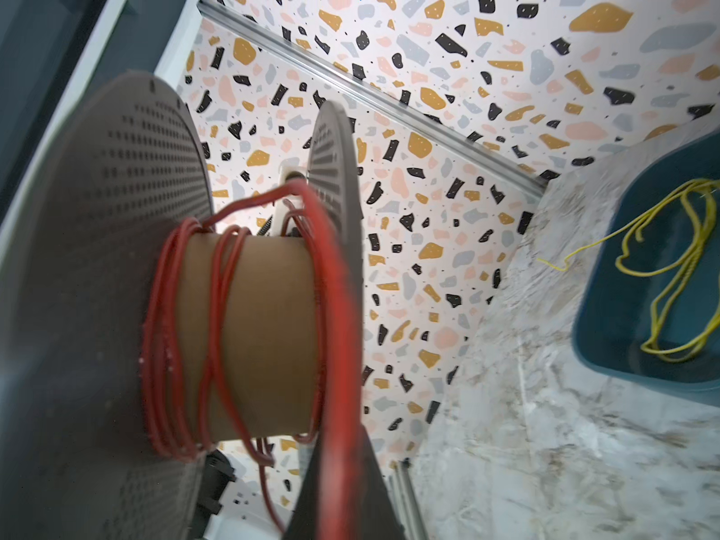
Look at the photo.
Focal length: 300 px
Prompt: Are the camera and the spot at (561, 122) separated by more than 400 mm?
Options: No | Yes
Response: Yes

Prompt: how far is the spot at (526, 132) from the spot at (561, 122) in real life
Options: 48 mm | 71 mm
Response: 71 mm

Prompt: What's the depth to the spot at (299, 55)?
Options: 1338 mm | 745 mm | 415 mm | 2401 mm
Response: 745 mm

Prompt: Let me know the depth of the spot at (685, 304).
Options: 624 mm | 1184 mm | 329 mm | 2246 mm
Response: 329 mm

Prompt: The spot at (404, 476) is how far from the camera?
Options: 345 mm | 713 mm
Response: 713 mm

